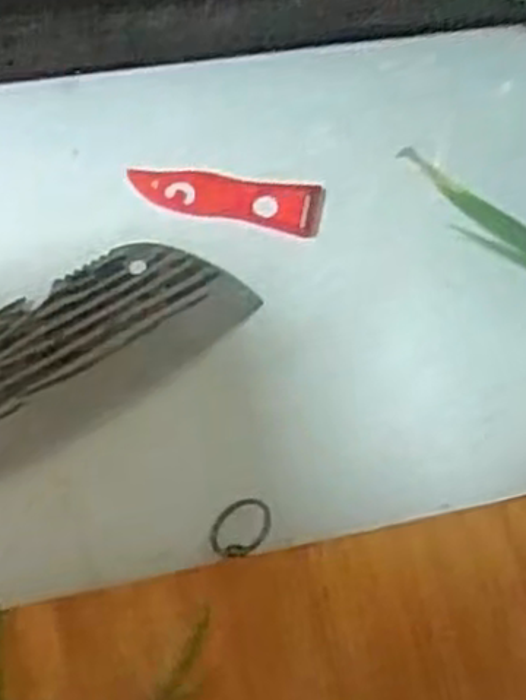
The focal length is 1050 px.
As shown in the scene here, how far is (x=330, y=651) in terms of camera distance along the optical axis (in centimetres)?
44.8

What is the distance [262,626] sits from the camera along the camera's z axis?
45.1cm

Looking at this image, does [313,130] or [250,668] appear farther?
[313,130]

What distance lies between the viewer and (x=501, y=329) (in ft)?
1.701

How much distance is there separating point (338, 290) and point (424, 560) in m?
0.148

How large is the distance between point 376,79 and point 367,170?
2.58 inches

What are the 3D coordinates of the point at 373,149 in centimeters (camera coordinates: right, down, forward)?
(6.0, -11.0, 58.4)

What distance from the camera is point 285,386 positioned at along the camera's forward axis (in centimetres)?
51.7

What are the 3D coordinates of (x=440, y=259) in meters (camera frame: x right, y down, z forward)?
(0.089, -0.046, 0.538)

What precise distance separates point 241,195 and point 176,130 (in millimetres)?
56

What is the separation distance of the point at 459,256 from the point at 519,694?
212 mm

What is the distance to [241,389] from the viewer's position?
0.517 m

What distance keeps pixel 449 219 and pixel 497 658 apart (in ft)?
0.724

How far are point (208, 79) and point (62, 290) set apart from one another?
159 mm

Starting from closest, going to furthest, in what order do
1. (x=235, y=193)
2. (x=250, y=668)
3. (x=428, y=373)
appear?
(x=250, y=668) → (x=428, y=373) → (x=235, y=193)

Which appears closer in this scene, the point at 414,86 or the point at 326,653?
the point at 326,653

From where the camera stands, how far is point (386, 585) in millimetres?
459

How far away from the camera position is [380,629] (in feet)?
1.484

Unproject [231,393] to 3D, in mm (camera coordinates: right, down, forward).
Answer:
(-16, 22, 516)

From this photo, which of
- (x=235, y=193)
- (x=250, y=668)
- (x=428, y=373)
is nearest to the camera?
(x=250, y=668)

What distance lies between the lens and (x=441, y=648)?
45.0cm

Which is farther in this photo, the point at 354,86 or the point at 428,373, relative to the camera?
the point at 354,86

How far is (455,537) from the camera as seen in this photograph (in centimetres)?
46.8
